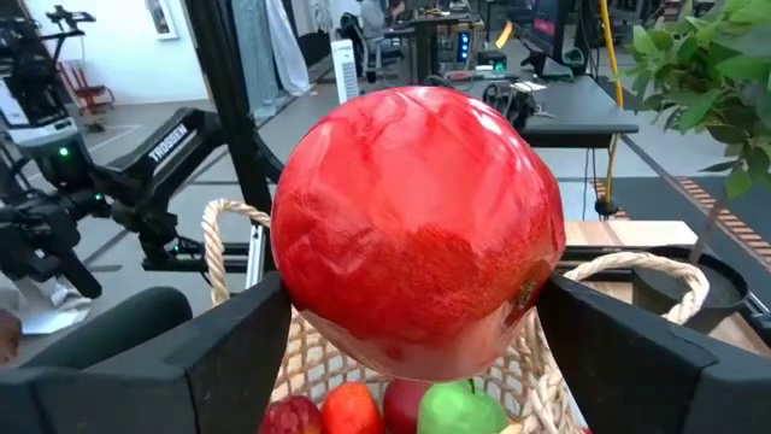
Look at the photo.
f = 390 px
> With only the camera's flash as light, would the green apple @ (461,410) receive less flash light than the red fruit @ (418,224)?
yes
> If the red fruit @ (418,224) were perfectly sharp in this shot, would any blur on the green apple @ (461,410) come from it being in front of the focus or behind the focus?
behind the focus
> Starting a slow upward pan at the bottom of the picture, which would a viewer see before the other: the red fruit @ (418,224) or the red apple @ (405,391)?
the red apple
